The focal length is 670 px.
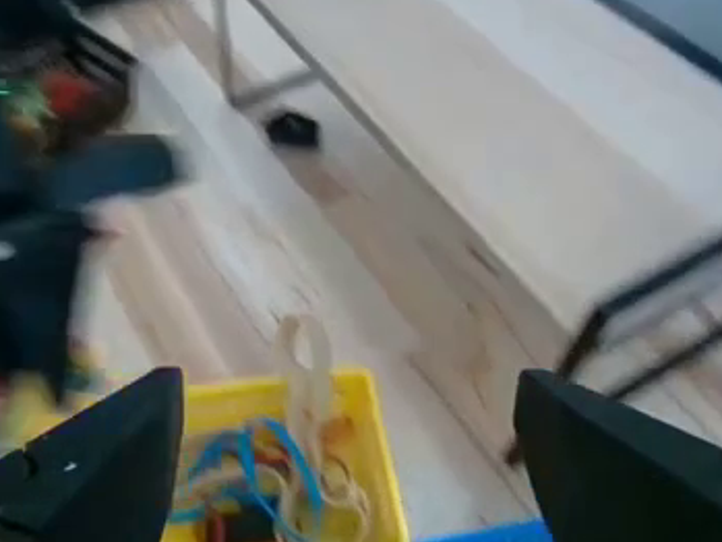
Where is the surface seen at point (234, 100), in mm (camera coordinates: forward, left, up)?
(637, 122, 164)

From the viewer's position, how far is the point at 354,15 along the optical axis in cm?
47.0

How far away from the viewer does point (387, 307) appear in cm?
50.4

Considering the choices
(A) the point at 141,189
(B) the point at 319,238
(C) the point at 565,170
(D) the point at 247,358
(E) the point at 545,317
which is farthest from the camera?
(B) the point at 319,238

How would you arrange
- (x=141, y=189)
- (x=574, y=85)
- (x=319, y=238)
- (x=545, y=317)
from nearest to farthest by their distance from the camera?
(x=141, y=189) → (x=545, y=317) → (x=574, y=85) → (x=319, y=238)

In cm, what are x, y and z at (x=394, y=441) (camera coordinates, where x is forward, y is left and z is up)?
(44.2, -2.0, -11.1)

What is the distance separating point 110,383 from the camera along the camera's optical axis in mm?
453

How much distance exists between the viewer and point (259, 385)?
0.40 meters

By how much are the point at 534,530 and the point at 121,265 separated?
0.35m

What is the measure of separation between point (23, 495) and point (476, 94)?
15.73 inches

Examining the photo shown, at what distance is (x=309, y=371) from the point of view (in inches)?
15.55

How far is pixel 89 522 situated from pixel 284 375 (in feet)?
1.12

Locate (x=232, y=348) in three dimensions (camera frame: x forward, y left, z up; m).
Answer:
(0.476, 0.093, -0.056)

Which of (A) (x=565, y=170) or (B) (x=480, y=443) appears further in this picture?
(B) (x=480, y=443)

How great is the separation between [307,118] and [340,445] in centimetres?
30.6

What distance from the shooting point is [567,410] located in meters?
0.09

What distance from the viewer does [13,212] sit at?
0.25m

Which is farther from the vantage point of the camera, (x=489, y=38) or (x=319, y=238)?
(x=319, y=238)

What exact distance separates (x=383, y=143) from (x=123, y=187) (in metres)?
0.20

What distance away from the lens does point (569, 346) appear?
32.0 cm

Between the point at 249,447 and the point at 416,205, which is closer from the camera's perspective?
the point at 249,447

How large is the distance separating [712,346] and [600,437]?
0.47 metres

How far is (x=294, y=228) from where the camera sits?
545 millimetres
